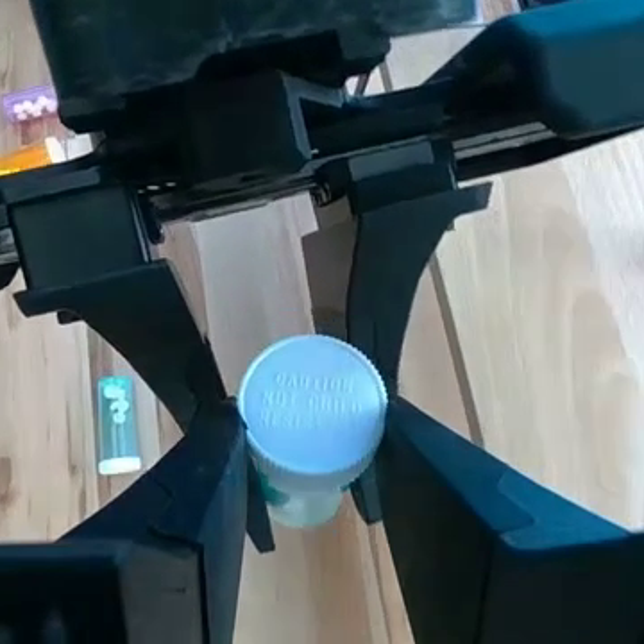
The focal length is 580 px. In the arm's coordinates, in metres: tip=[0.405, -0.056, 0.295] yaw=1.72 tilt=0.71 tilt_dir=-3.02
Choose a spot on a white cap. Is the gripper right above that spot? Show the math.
White cap: pixel (312, 390)
Where the gripper would land: (314, 421)
Offset right in the image ~ -0.002 m
Offset up in the image ~ 0.002 m
Image right, in the arm's axes = (cos(yaw), sin(yaw)) = (cos(1.72), sin(1.72)) = (-0.149, 0.989)
Image up, in the arm's axes = (-sin(yaw), cos(yaw)) = (-0.989, -0.149)
Move = offset right * image right + offset up * image up = -0.002 * (-0.149, 0.989) + 0.002 * (-0.989, -0.149) = (-0.002, -0.002) m
Goal = tip + move = (0.405, -0.056) + (-0.002, -0.002) = (0.403, -0.058) m
Distance to move = sqrt((-0.002)**2 + (-0.002)**2) = 0.003 m
Lined up (within 0.02 m)? 0.003 < 0.02, so yes
